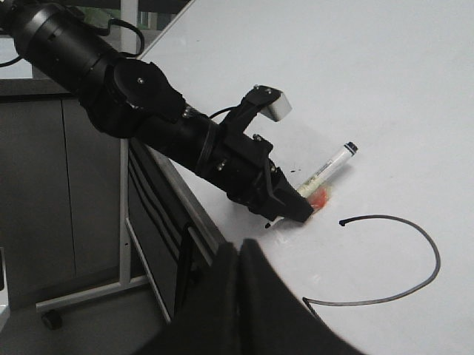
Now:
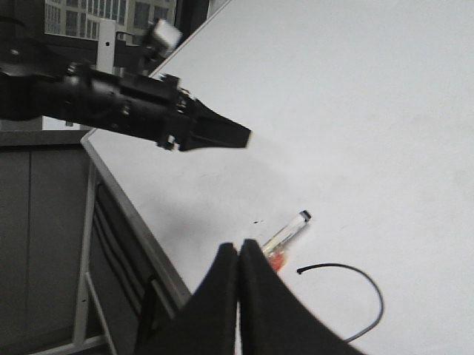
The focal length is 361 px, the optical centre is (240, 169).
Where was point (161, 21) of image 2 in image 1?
moved
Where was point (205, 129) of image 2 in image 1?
moved
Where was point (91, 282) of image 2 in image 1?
[131, 227]
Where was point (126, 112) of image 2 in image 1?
moved
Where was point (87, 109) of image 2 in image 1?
moved
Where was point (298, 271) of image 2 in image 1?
[341, 223]
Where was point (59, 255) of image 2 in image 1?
[100, 202]
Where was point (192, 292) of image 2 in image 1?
[227, 242]
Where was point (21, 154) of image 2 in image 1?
[53, 103]
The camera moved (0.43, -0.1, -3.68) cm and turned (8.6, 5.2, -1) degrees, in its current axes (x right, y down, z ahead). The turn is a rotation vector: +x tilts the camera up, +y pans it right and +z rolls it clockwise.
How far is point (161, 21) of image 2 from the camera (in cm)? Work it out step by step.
Match in image 1: it moved, so can't triangulate
Depth: about 35.2 cm
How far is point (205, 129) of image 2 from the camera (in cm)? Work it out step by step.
Match in image 1: it moved, so can't triangulate
Depth: about 36.4 cm
